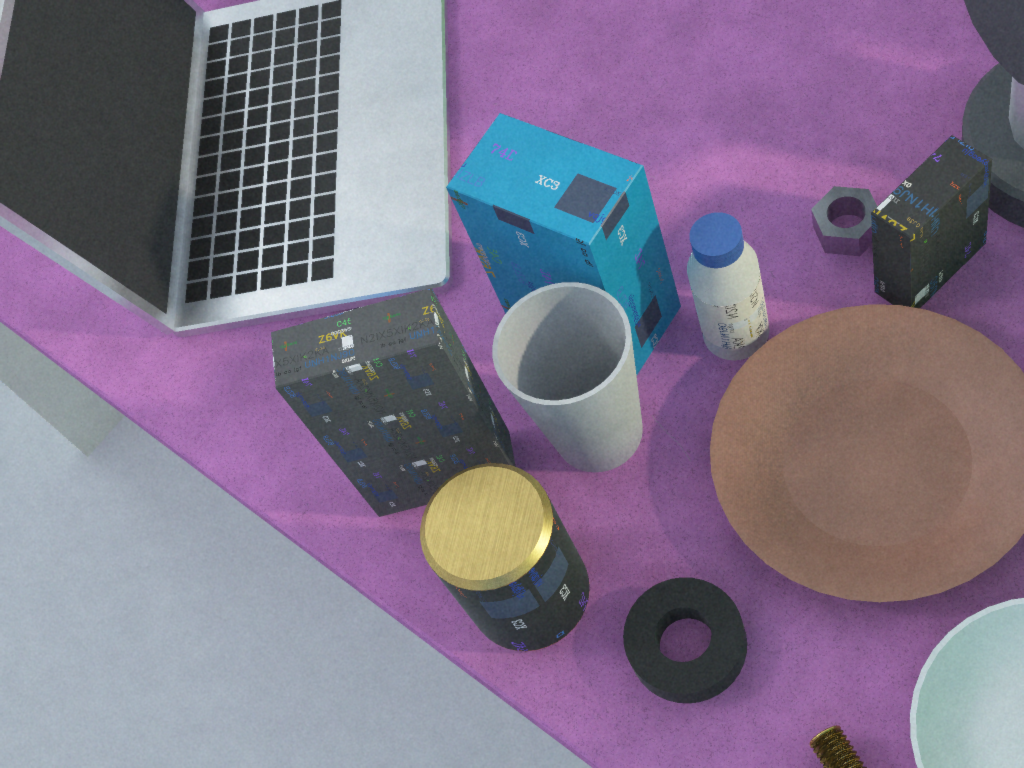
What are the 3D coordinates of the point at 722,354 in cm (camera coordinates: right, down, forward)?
(13.3, -1.9, 90.1)

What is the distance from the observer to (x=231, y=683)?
188.0 cm

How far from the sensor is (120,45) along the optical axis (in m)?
1.046

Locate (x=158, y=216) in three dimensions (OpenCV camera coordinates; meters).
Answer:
(-0.254, -0.121, 1.029)

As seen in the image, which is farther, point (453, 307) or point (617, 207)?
point (453, 307)

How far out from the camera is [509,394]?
931 mm

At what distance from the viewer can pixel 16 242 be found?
1103 millimetres

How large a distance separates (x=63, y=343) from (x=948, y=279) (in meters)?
0.619

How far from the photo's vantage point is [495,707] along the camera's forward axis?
5.830 feet

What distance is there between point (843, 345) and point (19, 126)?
0.542m

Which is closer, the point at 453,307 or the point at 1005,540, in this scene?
the point at 1005,540

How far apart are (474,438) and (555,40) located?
14.60 inches

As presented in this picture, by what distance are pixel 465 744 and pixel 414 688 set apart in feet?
0.335

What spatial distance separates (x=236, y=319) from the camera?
1001mm

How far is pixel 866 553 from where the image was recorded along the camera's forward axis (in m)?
0.815

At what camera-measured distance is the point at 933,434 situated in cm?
84.3

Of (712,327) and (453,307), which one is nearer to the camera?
(712,327)

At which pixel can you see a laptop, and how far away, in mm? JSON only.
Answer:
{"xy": [230, 153], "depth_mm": 1076}
